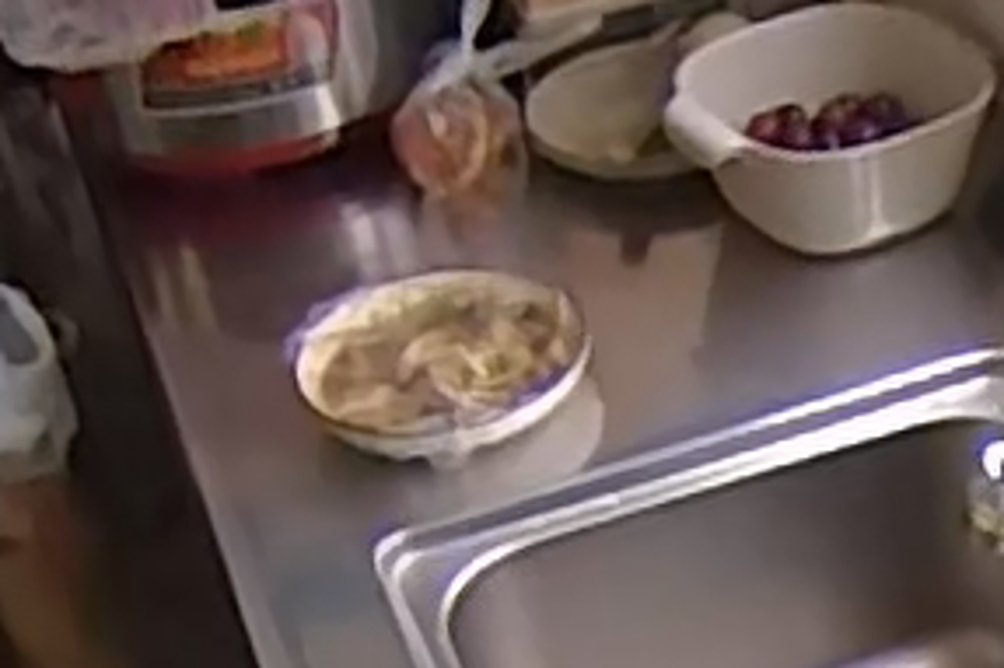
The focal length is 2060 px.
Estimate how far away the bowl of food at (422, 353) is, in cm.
129.3
